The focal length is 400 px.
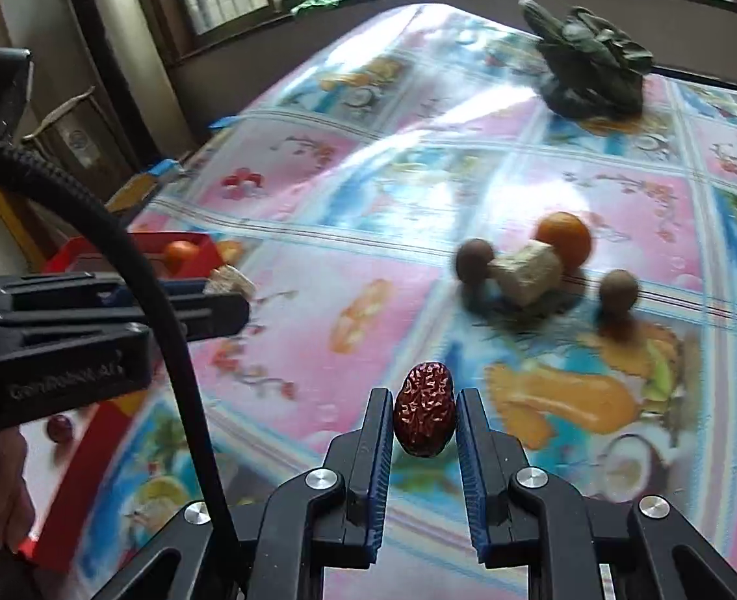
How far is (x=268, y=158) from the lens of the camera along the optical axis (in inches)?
15.07

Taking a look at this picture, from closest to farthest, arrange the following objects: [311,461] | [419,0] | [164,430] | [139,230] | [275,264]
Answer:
[311,461]
[164,430]
[275,264]
[139,230]
[419,0]

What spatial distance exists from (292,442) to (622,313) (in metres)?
0.177

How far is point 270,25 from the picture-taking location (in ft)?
4.328

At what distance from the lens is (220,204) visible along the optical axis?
36.9 centimetres

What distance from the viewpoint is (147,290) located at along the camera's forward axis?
0.160 ft

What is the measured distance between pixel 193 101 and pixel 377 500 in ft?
7.212

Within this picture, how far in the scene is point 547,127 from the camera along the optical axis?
32.3 centimetres

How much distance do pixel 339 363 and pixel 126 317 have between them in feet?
0.373

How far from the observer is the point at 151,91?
1544 millimetres

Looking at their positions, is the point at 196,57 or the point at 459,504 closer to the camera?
the point at 459,504

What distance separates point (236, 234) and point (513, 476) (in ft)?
1.011

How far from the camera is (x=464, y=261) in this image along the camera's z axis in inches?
8.01

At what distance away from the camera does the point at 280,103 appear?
0.417 metres

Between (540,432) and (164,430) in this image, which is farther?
(164,430)

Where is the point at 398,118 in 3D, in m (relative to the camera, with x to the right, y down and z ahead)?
(0.028, -0.188, 0.387)

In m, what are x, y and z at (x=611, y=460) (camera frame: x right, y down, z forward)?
(0.096, 0.066, 0.131)

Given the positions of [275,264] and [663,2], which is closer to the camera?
[275,264]

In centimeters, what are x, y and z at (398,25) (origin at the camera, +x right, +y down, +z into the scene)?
(2.9, -37.9, 46.1)

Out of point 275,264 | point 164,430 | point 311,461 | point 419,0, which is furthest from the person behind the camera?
point 419,0

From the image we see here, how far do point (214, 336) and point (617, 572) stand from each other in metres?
0.162

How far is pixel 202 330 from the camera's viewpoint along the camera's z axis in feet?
0.510

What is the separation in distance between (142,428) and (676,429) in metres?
0.286
